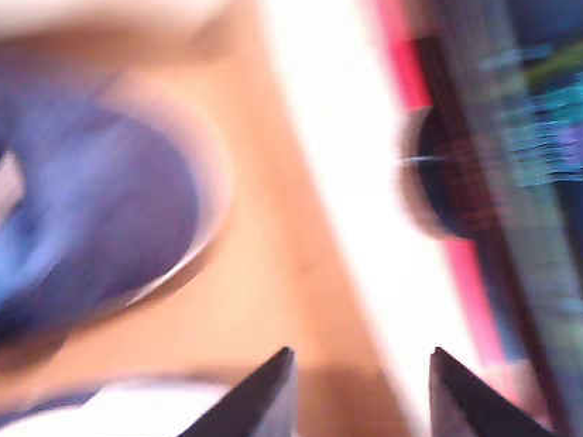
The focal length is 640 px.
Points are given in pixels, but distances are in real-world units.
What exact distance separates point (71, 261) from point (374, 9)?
127mm

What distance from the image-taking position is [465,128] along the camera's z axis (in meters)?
0.209

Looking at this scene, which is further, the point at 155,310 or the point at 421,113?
the point at 155,310

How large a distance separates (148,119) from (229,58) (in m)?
0.056

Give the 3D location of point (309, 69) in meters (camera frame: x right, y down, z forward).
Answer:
(0.007, -0.053, 0.228)

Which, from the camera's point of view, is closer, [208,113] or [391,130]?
[391,130]

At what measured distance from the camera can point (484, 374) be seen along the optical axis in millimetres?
194

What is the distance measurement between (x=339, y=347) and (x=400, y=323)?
0.056 meters

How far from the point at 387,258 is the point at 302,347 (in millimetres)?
93

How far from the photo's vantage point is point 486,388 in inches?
4.24

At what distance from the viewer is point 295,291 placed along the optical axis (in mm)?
289

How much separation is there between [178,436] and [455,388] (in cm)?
4.6

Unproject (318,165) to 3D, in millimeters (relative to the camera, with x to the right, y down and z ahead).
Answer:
(10, -20, 237)

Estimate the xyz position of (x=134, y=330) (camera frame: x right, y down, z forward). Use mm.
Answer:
(-62, 45, 264)

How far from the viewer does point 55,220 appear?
206mm

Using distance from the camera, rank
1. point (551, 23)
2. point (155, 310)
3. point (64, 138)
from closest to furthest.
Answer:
point (551, 23), point (64, 138), point (155, 310)

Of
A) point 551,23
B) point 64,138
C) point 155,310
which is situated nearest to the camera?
point 551,23

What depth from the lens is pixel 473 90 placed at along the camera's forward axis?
0.678 ft

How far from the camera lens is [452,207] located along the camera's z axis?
20.8 cm

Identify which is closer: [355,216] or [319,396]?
[355,216]

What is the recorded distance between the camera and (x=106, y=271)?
21.9 centimetres

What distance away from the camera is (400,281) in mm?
211

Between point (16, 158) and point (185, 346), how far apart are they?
4.14 inches
